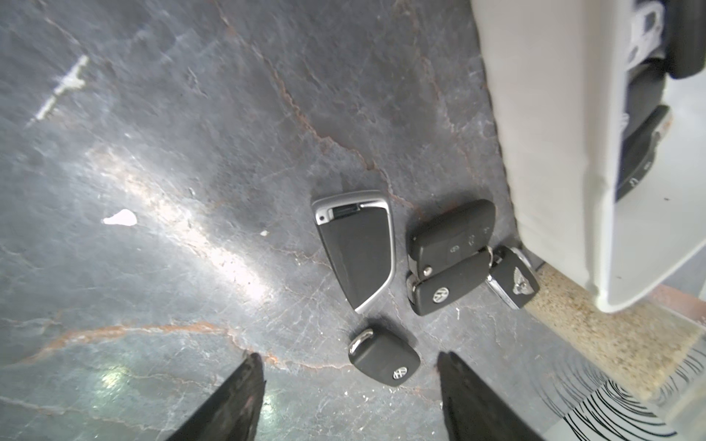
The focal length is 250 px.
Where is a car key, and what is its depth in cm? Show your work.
Position in the image: (383, 357)
Opposite edges: (369, 376), (397, 336)
Apparent size = sqrt((397 - 369)**2 + (376 - 336)**2) = 49 px
Real size ~ 3.5 cm
Distance = focal length * real size / apparent size = 250 * 3.5 / 49 = 17.9 cm
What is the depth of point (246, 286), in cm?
13.5
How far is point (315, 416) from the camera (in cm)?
20.6
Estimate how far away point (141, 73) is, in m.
0.086
